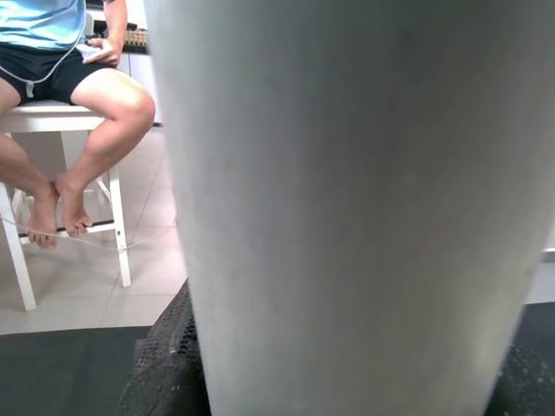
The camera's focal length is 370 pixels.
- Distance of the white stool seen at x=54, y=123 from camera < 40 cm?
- no
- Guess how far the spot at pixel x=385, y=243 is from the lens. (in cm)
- about 4.9 cm
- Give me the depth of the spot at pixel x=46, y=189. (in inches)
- about 43.7 in
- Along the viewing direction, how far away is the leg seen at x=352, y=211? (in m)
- about 0.047 m
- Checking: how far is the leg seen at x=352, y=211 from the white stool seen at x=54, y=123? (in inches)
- about 45.3 in
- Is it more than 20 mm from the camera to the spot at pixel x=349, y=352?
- yes
